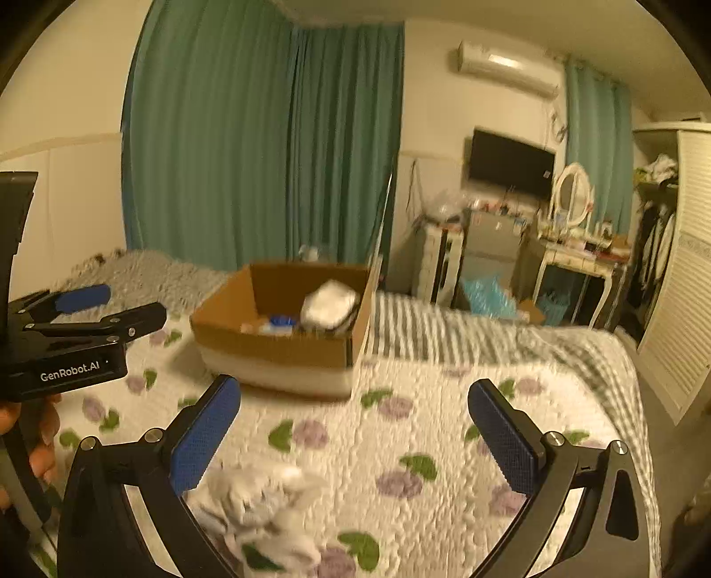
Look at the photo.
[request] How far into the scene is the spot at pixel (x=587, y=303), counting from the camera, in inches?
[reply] About 70.6 inches from the camera.
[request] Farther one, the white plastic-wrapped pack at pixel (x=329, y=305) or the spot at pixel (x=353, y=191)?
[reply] The spot at pixel (x=353, y=191) lies farther out.
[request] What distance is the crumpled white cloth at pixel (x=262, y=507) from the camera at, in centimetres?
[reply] 16.5 centimetres.
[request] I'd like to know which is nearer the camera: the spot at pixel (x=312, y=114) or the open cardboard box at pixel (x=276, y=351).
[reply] That would be the open cardboard box at pixel (x=276, y=351).
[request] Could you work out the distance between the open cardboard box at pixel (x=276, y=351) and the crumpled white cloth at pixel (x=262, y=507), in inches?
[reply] It comes to 6.8 inches.
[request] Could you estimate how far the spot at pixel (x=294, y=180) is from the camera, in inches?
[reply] That's 83.5 inches.
